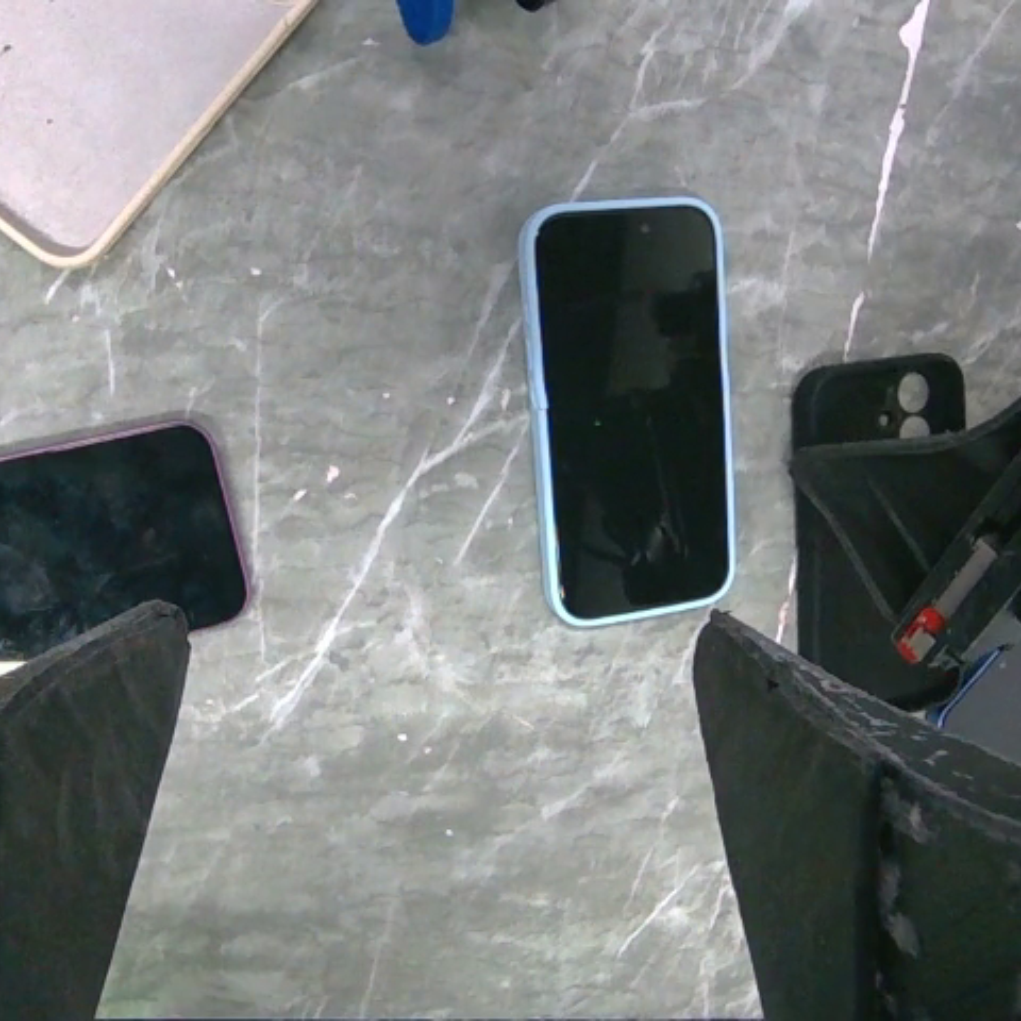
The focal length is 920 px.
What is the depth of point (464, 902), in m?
0.361
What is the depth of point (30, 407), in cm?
29.2
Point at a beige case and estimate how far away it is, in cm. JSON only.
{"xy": [47, 101], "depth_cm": 27.7}
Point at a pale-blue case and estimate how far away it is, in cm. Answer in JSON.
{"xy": [624, 203], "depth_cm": 32.1}
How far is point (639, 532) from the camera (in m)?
0.343
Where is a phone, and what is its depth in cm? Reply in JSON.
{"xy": [624, 260], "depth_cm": 32.3}
